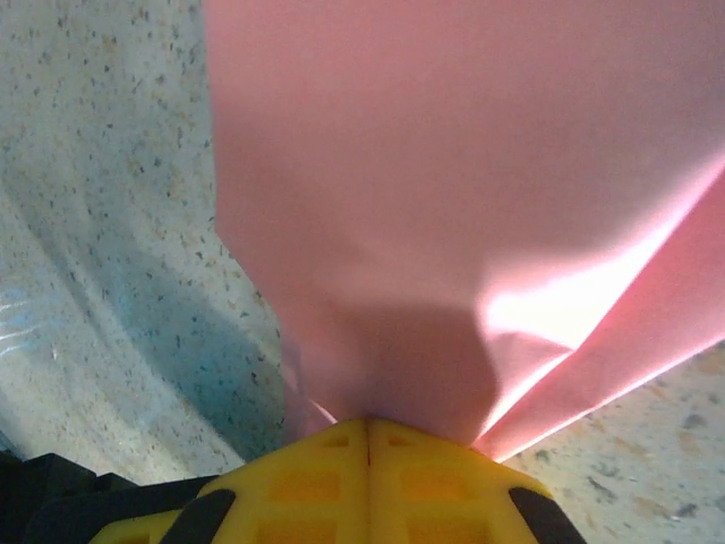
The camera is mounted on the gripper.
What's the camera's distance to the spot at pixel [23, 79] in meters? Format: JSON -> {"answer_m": 0.152}
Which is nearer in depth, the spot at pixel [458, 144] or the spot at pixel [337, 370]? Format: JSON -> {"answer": "spot at pixel [458, 144]"}
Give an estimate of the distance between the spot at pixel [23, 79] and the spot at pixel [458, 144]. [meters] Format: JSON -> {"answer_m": 0.165}
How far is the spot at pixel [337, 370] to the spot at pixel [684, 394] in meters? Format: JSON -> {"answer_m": 0.061}
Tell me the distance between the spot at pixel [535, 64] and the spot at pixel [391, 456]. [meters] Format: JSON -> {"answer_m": 0.061}
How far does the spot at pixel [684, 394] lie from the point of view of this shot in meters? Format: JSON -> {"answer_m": 0.057}
